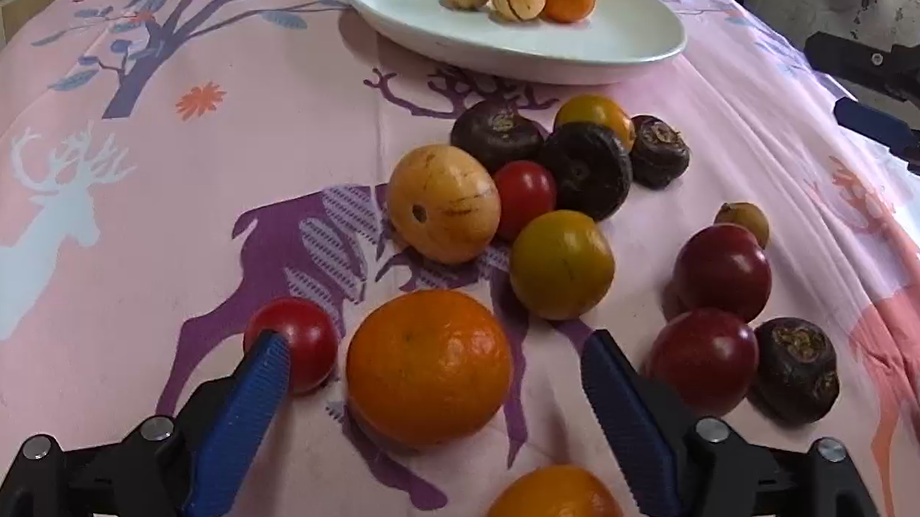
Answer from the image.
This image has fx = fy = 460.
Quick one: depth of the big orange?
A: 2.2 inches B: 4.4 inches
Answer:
B
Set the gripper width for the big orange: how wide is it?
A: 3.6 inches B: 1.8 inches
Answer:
B
